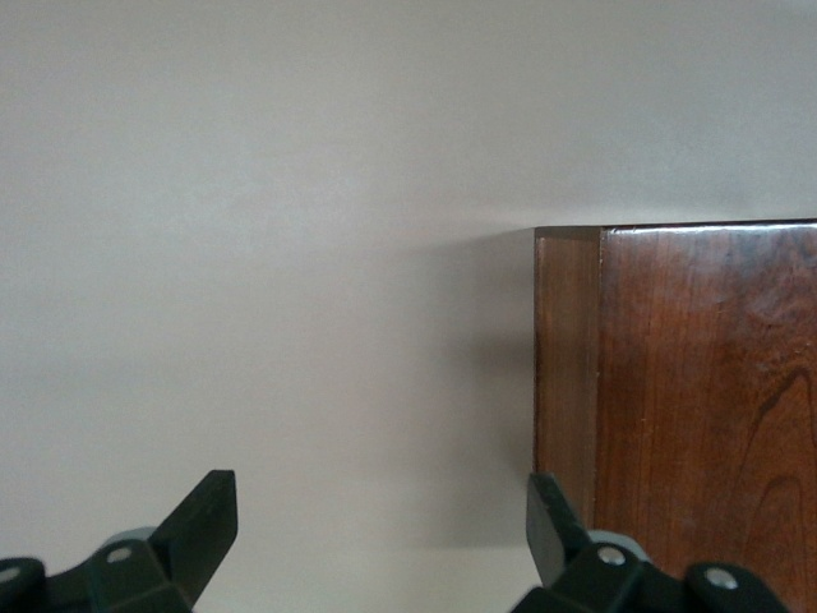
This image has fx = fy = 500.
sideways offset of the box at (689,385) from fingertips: 22.6 centimeters to the right
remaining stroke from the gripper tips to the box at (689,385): 21.9 centimeters
